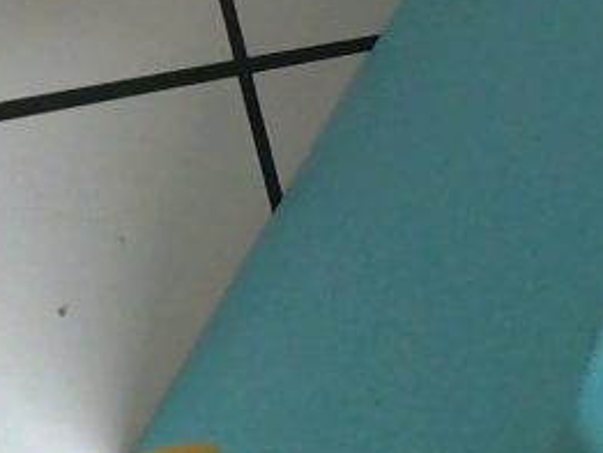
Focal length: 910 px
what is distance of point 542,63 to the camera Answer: Maybe 6.1 inches.
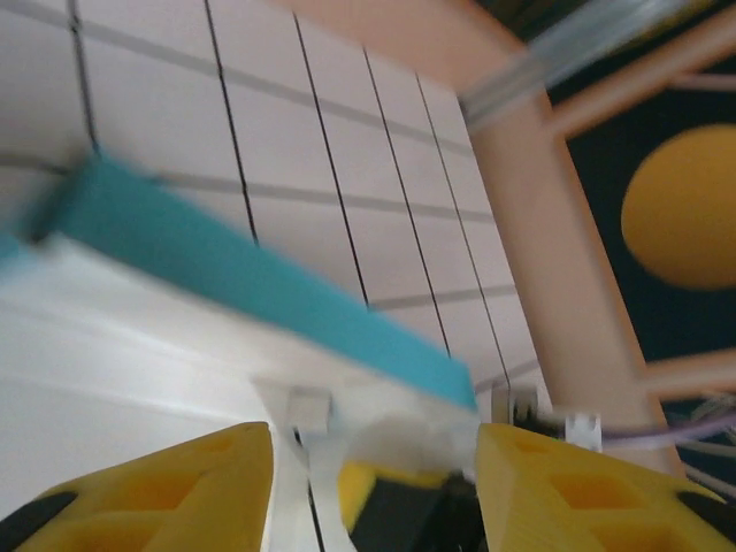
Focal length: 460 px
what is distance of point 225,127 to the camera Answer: Maybe 13.5 inches.
